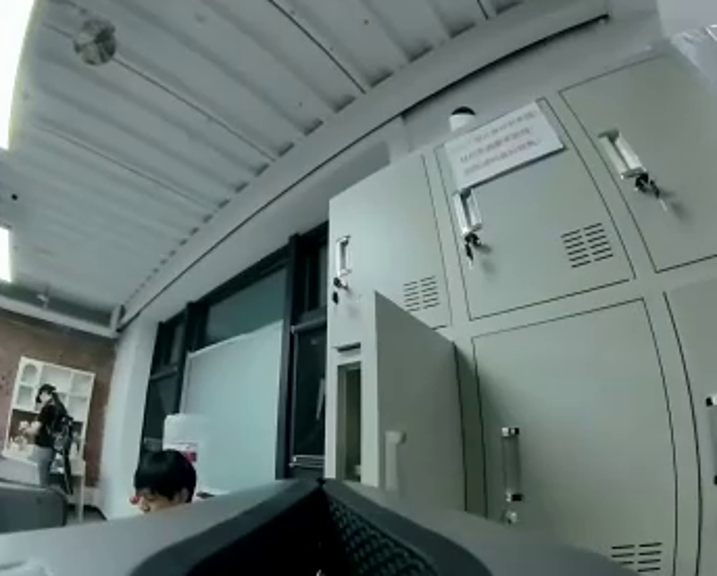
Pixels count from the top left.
**Depth estimate for the notice, please. Measure in centimeters.**
around 59.1 cm

**Need depth of the point at 257,382 from the camera. Measure in centimeters.**
around 206.8 cm

**Do you see a door anywhere? Yes or no?**
yes

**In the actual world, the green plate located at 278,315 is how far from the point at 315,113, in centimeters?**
I can't answer that: there isn't a green plate in the photo.

